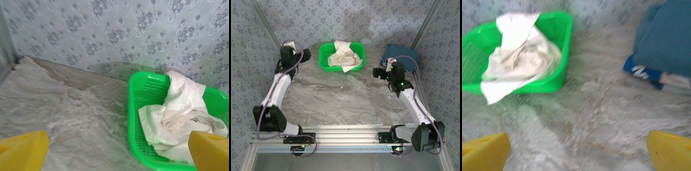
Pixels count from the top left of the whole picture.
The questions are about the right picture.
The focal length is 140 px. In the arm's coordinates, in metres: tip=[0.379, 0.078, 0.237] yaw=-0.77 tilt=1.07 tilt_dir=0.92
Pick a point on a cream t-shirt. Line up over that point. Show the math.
Cream t-shirt: pixel (519, 57)
Going straight down, the gripper lands at: (602, 167)
Offset right in the picture ≈ -0.212 m
Offset up in the picture ≈ 0.292 m
Picture right, in the arm's axes = (cos(yaw), sin(yaw)) = (cos(-0.77), sin(-0.77)) = (0.718, -0.696)
Picture up, in the arm's axes = (-sin(yaw), cos(yaw)) = (0.696, 0.718)
Move = offset right · picture right + offset up · picture up = -0.212 · (0.718, -0.696) + 0.292 · (0.696, 0.718) = (0.051, 0.357) m
Target = tip + move = (0.379, 0.078) + (0.051, 0.357) = (0.430, 0.435) m
Length of the move = √(0.051² + 0.357²) = 0.361 m
Lined up before the move (within 0.02 m)? 0.361 ≥ 0.02, so no
